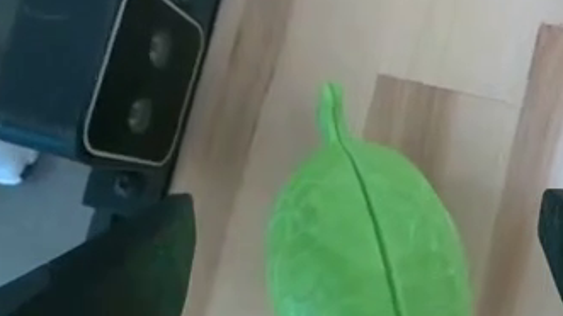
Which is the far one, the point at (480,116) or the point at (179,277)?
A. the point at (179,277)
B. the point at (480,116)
B
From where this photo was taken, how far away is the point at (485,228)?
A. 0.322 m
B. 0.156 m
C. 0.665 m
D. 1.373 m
B
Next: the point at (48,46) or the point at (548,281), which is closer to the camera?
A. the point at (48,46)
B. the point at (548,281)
A
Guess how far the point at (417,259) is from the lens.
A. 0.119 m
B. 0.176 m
A
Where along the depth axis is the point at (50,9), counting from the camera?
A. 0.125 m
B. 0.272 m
A
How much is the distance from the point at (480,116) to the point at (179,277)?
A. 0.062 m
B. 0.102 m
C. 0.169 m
B
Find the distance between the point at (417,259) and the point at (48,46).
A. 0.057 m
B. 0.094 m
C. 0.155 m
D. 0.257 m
B
